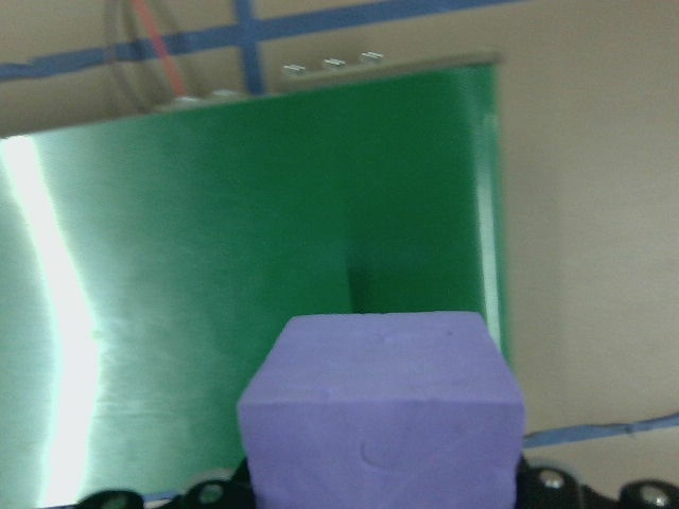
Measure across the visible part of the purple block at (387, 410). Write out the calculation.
Actual span ≈ 6.4 cm
Edge pixels: (238, 410), (524, 410)
Span in the image = 524 - 238 = 286 px
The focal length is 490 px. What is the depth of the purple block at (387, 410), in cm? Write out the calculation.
Depth = focal length * actual span / span in the image = 490 * 6.4 / 286 = 11.0 cm
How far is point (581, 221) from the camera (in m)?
0.256
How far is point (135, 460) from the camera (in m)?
0.201
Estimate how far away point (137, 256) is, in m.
0.186
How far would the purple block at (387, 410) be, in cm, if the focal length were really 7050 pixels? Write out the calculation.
Depth = focal length * actual span / span in the image = 7050 * 6.4 / 286 = 157.8 cm
